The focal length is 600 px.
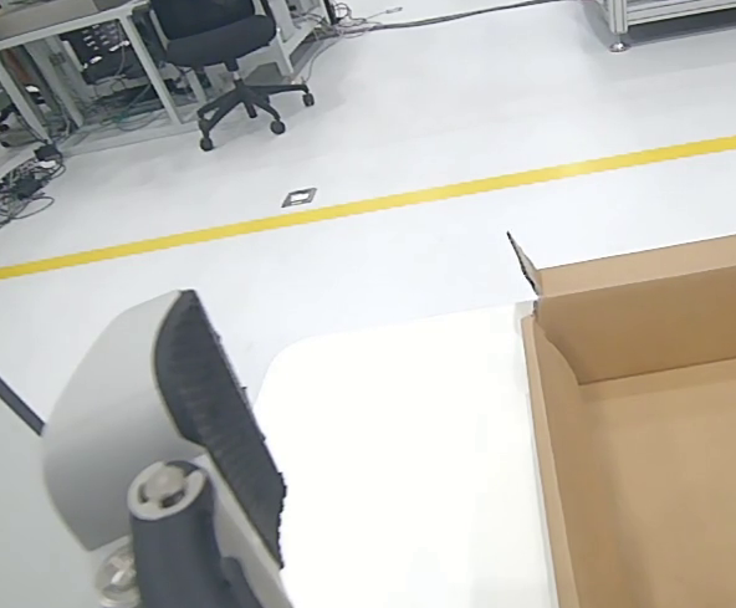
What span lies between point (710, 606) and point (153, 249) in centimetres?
245.1

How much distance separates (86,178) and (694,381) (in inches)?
136.37

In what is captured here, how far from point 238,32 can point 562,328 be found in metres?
3.027

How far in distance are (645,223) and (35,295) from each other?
2.185m

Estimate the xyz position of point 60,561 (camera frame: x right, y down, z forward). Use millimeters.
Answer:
(-278, 235, 594)

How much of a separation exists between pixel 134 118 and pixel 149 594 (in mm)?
4206

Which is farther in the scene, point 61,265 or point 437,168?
point 61,265

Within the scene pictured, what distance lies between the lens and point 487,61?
3079 mm

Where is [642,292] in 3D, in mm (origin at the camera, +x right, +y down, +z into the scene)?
(173, -8, 354)

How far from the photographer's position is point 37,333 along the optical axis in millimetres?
2236

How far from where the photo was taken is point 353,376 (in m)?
0.474

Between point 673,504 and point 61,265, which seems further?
point 61,265

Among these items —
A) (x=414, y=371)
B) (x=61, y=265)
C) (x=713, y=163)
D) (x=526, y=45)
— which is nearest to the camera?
(x=414, y=371)

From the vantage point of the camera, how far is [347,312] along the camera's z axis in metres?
1.784

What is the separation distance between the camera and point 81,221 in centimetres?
290.3

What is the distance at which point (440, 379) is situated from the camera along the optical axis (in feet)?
1.461

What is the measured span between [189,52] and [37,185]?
1119 millimetres

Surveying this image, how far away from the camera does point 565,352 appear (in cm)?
37.7

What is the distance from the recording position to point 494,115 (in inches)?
100.11

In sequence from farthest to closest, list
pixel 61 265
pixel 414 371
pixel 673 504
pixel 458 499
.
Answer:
pixel 61 265, pixel 414 371, pixel 458 499, pixel 673 504

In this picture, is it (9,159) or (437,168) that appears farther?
(9,159)

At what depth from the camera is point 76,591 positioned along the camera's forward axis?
1.969 feet

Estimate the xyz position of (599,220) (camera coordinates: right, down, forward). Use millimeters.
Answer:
(706, -261, 1742)
